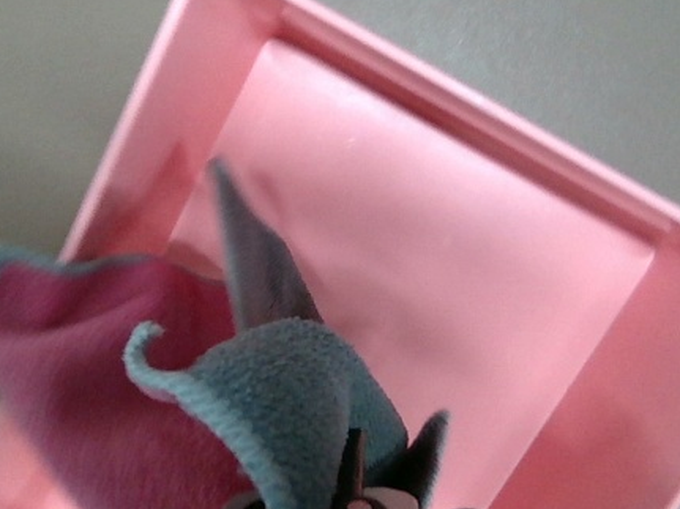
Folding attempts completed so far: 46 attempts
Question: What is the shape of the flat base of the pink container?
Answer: Rectangular

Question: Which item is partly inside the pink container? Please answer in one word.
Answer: Cloth

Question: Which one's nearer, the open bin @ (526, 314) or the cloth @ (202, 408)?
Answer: the cloth

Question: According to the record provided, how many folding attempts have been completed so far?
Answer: 46 attempts

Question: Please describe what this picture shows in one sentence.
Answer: A crumpled fabric item in blue-grey and magenta lies partly inside a pink plastic bin on a grey surface, with part of a gripper visible at the bottom edge.

